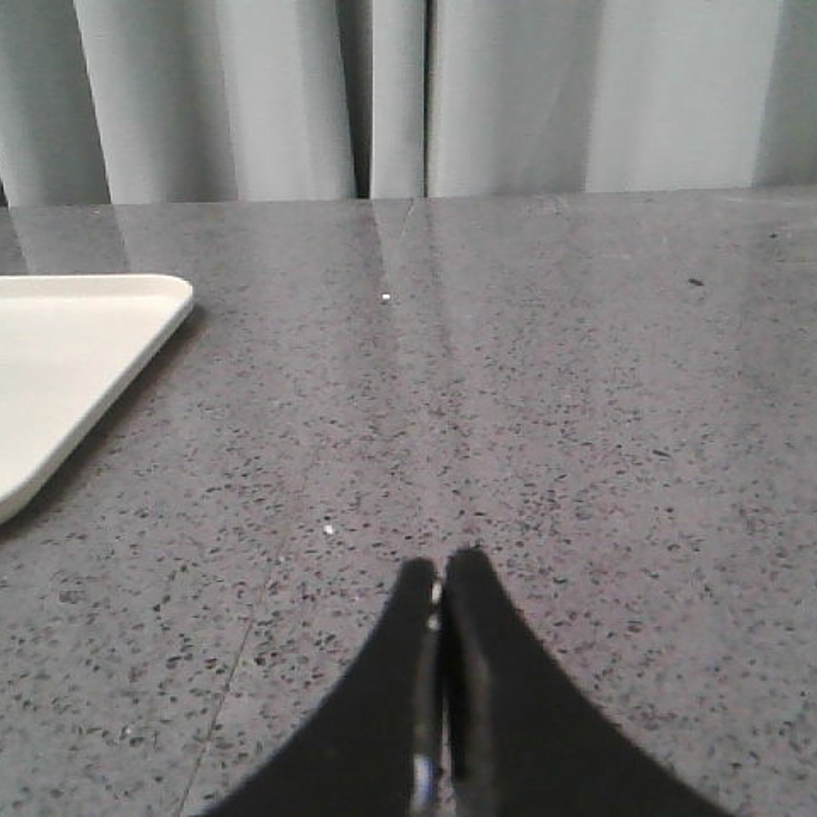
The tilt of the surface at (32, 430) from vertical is 90°.
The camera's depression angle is 29°.
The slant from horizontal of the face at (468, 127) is 87°.
